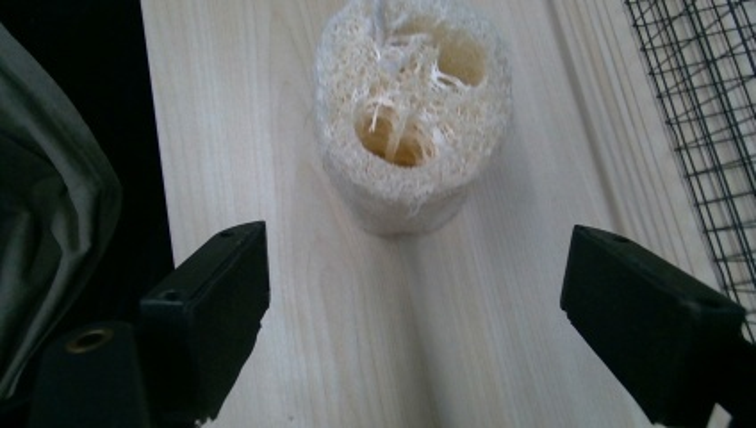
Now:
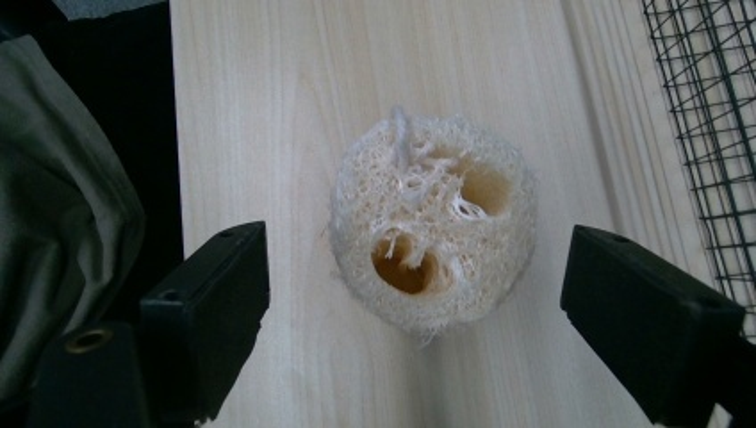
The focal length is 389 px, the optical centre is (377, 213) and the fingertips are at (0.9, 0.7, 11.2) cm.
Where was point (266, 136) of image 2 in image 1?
[242, 73]
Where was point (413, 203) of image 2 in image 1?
[392, 71]
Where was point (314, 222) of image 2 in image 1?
[297, 154]
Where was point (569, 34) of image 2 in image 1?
out of view
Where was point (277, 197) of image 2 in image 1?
[257, 130]
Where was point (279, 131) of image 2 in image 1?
[255, 67]
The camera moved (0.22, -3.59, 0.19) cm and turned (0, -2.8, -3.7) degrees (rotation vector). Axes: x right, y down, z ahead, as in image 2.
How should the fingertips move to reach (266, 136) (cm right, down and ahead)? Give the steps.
Match in image 1: (242, 73)
Lens distortion: small
Without the rotation = (242, 73) rotated by (0, 2.8, 3.7) degrees = (272, 67)
Shift in y = 67 - 136 = -69 px
Pixels from centre = 67 - 213 = -146 px
Depth = (focal length * move down - pixels from centre * move ahead) / shift = (389 * (-3.59) - (-146) * 0.19) / (-69) = (-1396.51 - (-27.74)) / (-69) = -1368.77 / (-69) = 19.8 cm
Right of the camera = (x - centre x) * depth / focal length = (266 - 377) * 19.8 / 389 = -5.6 cm
Down from the camera = (y - centre y) * depth / focal length = (136 - 213) * 19.8 / 389 = -3.9 cm
Offset = (right, down, depth) - fingertips = (-5.6, -3.9, 19.8) - (0.9, 0.7, 11.2) = (-6.5, -4.6, 8.6) cm
Between the fingers? no
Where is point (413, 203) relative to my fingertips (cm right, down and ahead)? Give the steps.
Match in image 1: (392, 71)
Lens distortion: small
Without the rotation = (392, 71) rotated by (0, 2.8, 3.7) degrees = (420, 72)
Shift in y = 72 - 203 = -131 px
Pixels from centre = 72 - 213 = -141 px
Depth = (focal length * move down - pixels from centre * move ahead) / shift = (389 * (-3.59) - (-141) * 0.19) / (-131) = (-1396.51 - (-26.79)) / (-131) = -1369.72 / (-131) = 10.5 cm
Right of the camera = (x - centre x) * depth / focal length = (413 - 377) * 10.5 / 389 = 1.0 cm
Down from the camera = (y - centre y) * depth / focal length = (203 - 213) * 10.5 / 389 = -0.3 cm
Offset = (right, down, depth) - fingertips = (1.0, -0.3, 10.5) - (0.9, 0.7, 11.2) = (0.1, -1.0, -0.7) cm
Between the fingers? maybe
